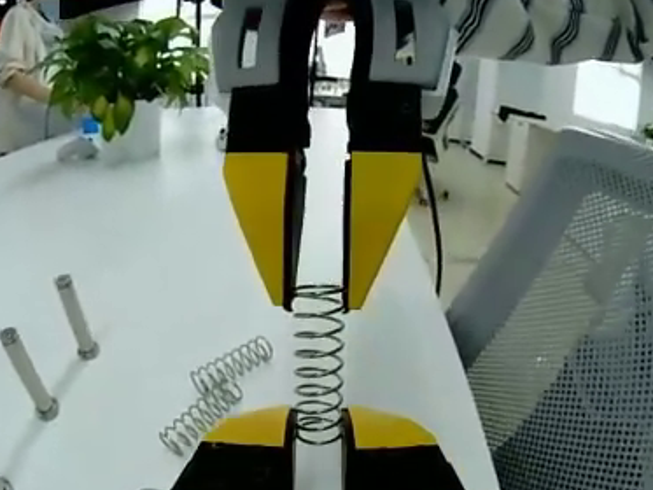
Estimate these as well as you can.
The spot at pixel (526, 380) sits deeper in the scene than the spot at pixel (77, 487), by 9.1 centimetres.
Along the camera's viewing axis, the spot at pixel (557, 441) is 16.3 centimetres out.
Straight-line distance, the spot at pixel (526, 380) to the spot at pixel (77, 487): 27.1 centimetres.
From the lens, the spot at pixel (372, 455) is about 7.5 centimetres away.
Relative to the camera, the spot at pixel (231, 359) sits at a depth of 20.8 centimetres.
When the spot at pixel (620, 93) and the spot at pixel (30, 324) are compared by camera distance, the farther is the spot at pixel (620, 93).
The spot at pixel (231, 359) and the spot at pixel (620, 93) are 473.0 centimetres apart.
